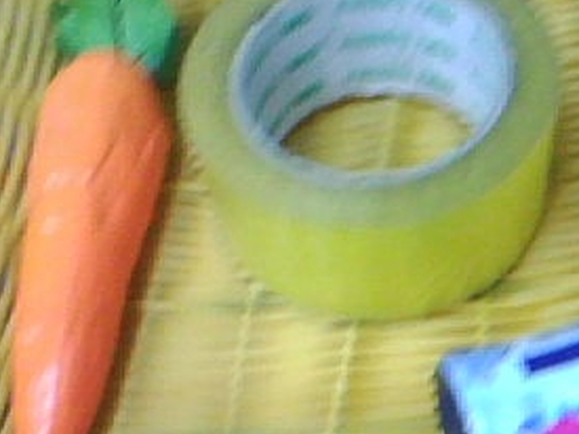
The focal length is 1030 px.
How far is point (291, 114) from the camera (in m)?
0.35
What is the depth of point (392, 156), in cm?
35.6
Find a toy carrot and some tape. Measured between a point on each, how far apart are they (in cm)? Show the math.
Toy carrot: at (104, 127), depth ≈ 31.8 cm
Tape: at (346, 22), depth ≈ 33.6 cm
Difference across the image ≈ 8.2 cm
Depth difference = 33.6 - 31.8 = 1.8 cm
Straight-line distance = √(difference across the image² + depth difference²) = √(8.2² + 1.8²) = 8.4 cm
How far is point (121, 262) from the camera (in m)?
0.31
